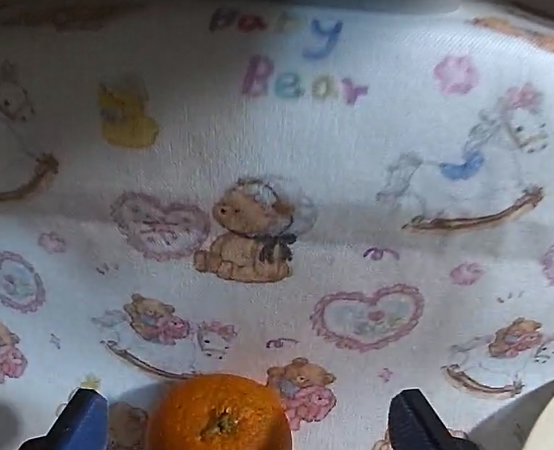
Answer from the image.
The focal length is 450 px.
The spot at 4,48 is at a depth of 97 millimetres.
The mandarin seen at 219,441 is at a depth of 123 millimetres.
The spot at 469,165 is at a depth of 105 millimetres.
